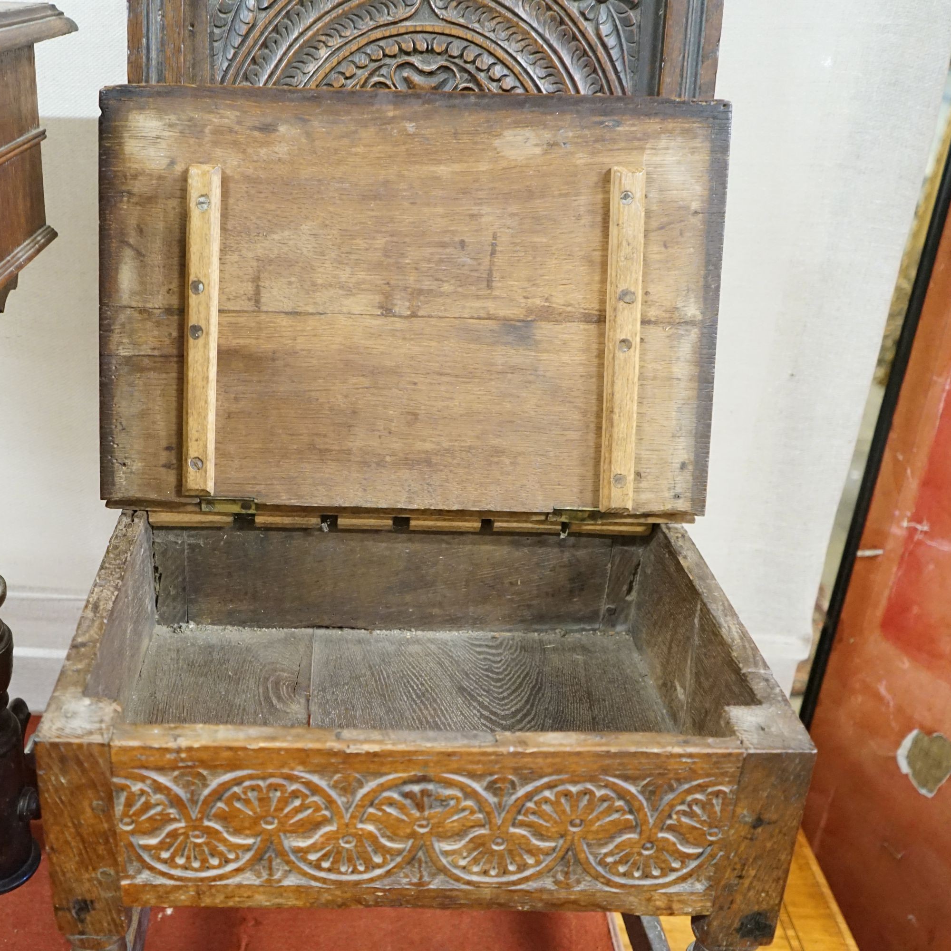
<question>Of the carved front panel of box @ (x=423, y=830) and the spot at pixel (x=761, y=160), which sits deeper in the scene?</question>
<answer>The spot at pixel (x=761, y=160)</answer>
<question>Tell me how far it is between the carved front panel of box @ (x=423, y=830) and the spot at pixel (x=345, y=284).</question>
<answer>45.7 centimeters</answer>
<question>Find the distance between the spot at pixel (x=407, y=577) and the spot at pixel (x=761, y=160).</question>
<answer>55.1 centimeters</answer>
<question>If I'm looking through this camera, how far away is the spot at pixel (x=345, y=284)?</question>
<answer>109.0 centimeters</answer>
